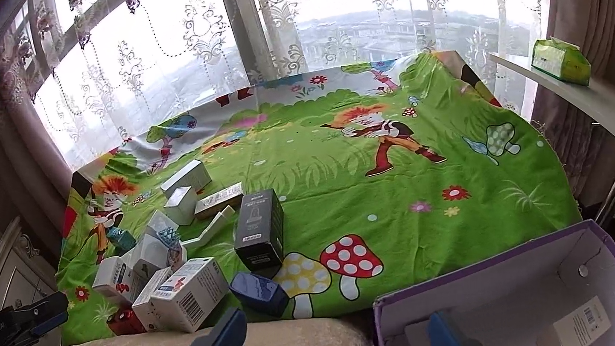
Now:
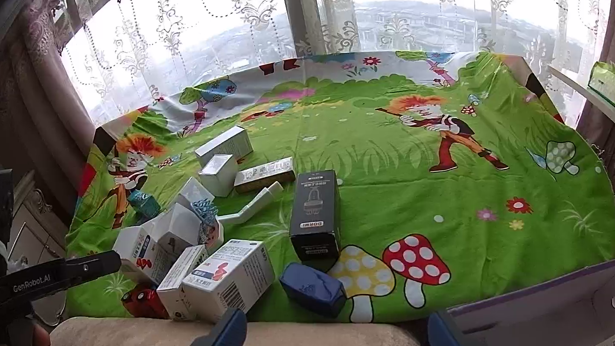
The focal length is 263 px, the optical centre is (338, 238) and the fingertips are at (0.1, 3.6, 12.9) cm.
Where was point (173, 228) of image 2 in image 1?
[145, 256]
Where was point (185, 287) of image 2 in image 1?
[153, 301]
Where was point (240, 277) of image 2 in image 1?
[195, 288]
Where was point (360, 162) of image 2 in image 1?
[303, 177]
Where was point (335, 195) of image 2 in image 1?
[274, 210]
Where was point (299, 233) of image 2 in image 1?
[242, 246]
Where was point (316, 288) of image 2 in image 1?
[259, 291]
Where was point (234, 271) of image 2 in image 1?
[189, 283]
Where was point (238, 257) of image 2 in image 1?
[193, 272]
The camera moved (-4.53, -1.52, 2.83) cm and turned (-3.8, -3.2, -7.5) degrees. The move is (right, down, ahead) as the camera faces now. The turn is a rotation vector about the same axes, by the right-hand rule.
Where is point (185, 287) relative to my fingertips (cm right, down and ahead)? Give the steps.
Match in image 1: (153, 301)
Lens distortion: too large to triangulate
Depth ≈ 17.5 cm
Right of the camera ≈ -11.8 cm
Down from the camera ≈ 3.8 cm
From the fingertips = (right, down, depth) − fingertips = (-11.8, 3.8, 17.5) − (0.1, 3.6, 12.9) = (-11.9, 0.2, 4.6) cm
Between the fingers? no
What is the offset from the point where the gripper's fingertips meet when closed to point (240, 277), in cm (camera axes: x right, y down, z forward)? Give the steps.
Match in image 1: (195, 288)
Lens distortion: too large to triangulate
Depth ≈ 18.7 cm
Right of the camera ≈ -7.4 cm
Down from the camera ≈ 3.0 cm
From the fingertips = (right, down, depth) − fingertips = (-7.4, 3.0, 18.7) − (0.1, 3.6, 12.9) = (-7.5, -0.6, 5.8) cm
Between the fingers? no
